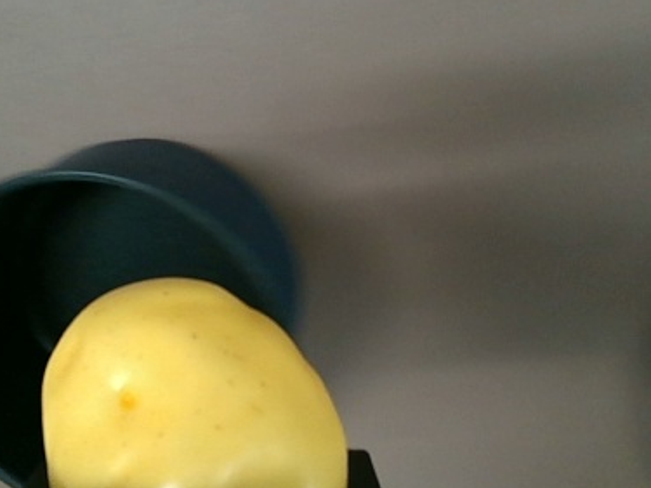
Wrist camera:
Tell me the distance from the viewpoint to the pot located at (26, 320). I need it in inches. No need to be exact.

14in

Which of the potato located at (195, 459) or pixel (611, 138) is the shorter distance from the camera?

the potato located at (195, 459)

Kindly provide the distance between pixel (98, 372) and the potato located at (195, 459). I need it in inches. No need to be exact.

1in

Give me the depth of pixel (422, 184). I need it in inches. No need to be exact.

13in

Could you work out the distance between the pot located at (26, 320) and pixel (611, 138) (inches)? No need to be exact.

12in

What depth does the camera see pixel (98, 372) at (inches)? No need to be exact.

5in

Find the depth of pixel (311, 377). I need it in inches. No need to be exact.

5in

